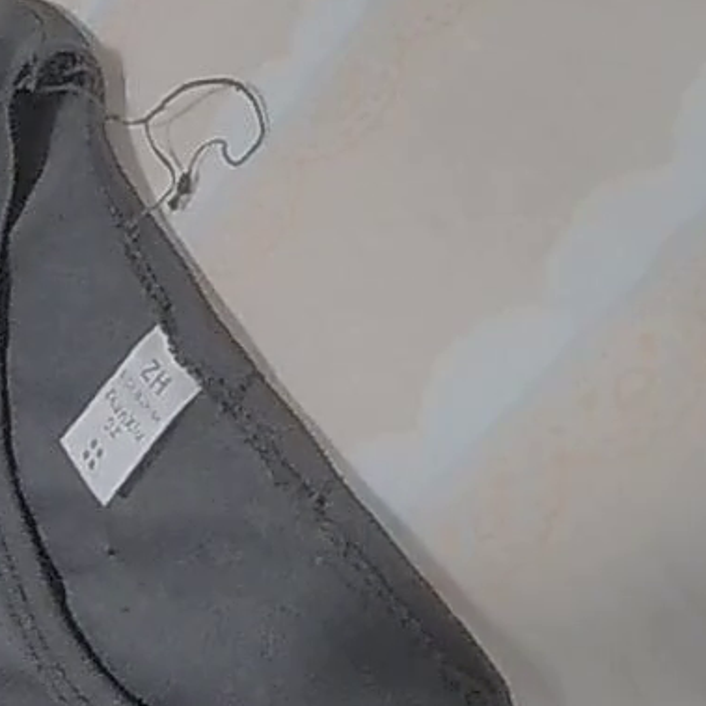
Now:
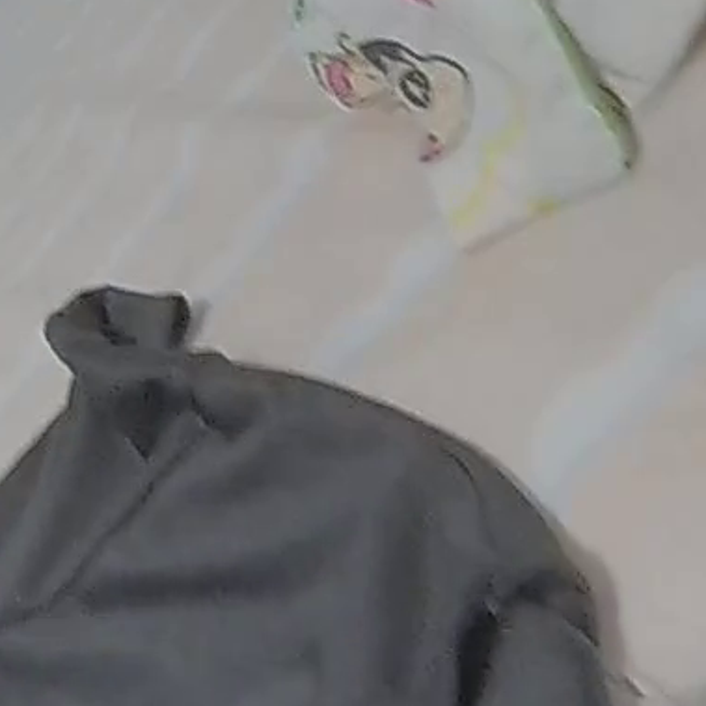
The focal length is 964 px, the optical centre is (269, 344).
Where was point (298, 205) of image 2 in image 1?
out of view
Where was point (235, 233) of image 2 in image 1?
out of view
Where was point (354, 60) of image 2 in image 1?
out of view
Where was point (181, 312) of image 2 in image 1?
out of view
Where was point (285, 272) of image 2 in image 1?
out of view
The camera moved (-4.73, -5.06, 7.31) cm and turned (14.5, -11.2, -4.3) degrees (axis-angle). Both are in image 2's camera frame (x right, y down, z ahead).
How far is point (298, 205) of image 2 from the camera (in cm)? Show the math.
Match in image 1: out of view, so can't triangulate
Estimated depth ≈ 29.8 cm
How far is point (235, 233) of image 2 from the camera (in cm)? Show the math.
Match in image 1: out of view, so can't triangulate
Estimated depth ≈ 32.2 cm
